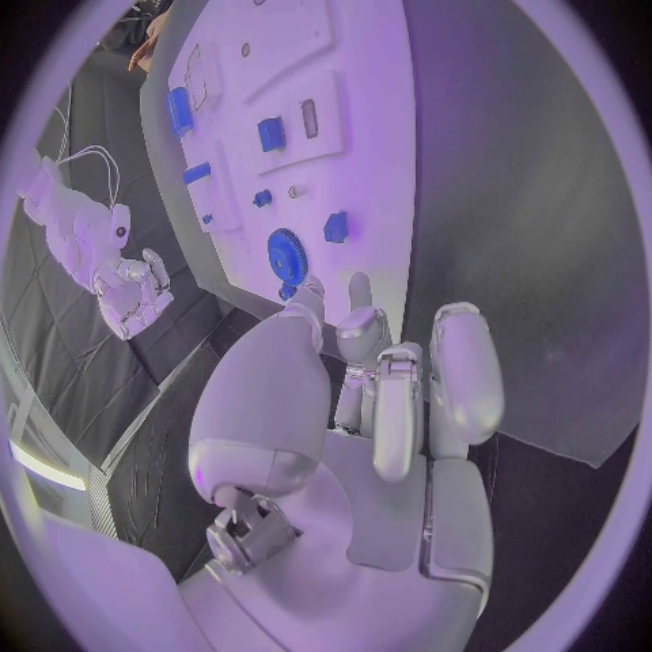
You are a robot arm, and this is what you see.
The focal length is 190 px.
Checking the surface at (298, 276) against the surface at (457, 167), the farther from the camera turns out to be the surface at (298, 276).
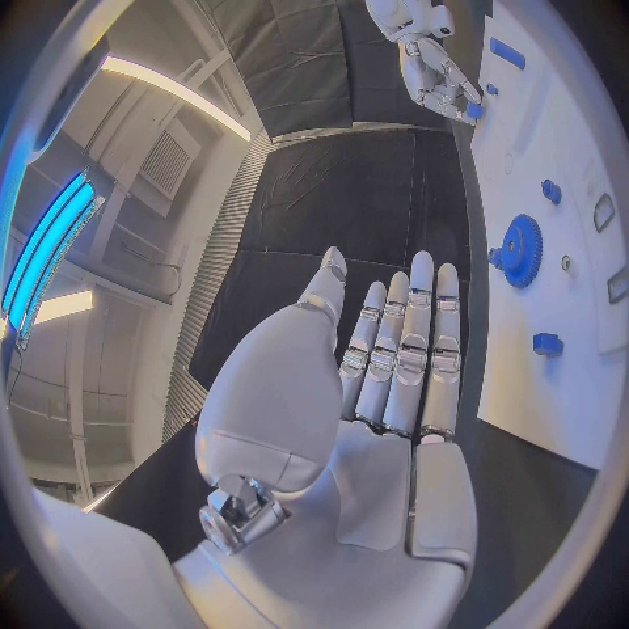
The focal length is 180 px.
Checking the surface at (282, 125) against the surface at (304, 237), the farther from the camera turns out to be the surface at (282, 125).
